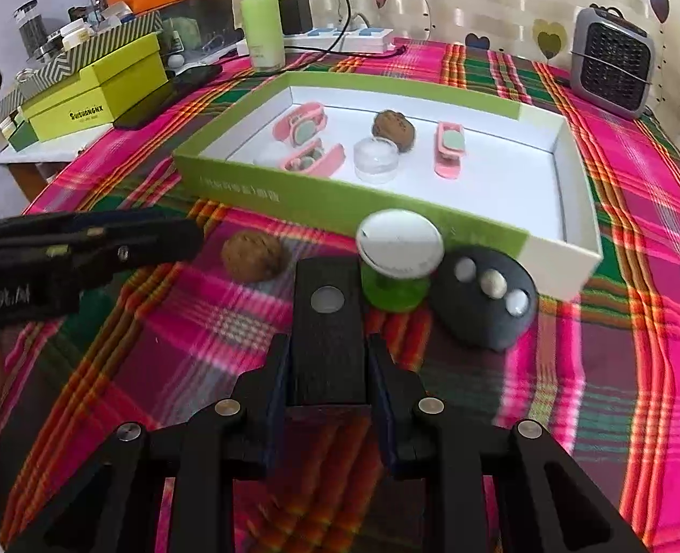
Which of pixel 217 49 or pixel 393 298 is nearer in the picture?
pixel 393 298

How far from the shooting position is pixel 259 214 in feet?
0.614

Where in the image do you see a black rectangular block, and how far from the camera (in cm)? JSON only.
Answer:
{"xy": [329, 331], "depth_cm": 11.6}

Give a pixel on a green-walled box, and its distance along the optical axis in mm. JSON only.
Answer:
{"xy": [273, 185], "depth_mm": 163}

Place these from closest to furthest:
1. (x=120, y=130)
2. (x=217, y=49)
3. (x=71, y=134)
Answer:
(x=120, y=130) → (x=71, y=134) → (x=217, y=49)

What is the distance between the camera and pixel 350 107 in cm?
26.0

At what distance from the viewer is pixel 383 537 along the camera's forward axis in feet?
0.288

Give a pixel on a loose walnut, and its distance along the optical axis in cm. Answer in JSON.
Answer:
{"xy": [253, 256], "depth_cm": 14.6}

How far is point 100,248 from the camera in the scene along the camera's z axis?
9.3 centimetres

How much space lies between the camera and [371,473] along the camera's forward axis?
4.07 inches

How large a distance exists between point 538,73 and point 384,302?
0.457 metres

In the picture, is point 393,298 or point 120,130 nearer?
point 393,298

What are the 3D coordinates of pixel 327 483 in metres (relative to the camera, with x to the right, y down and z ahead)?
(-0.003, 0.075, 0.102)

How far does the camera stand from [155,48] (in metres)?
0.370

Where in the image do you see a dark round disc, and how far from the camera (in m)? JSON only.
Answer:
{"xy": [486, 296], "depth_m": 0.122}

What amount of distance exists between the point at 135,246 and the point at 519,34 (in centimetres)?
63.1

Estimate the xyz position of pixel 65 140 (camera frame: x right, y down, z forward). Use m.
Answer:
(-0.442, -0.215, 0.361)

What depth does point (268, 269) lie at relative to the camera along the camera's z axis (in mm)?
151

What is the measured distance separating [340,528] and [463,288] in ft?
0.338

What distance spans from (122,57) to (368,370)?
51.1 cm

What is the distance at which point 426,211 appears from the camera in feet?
0.440
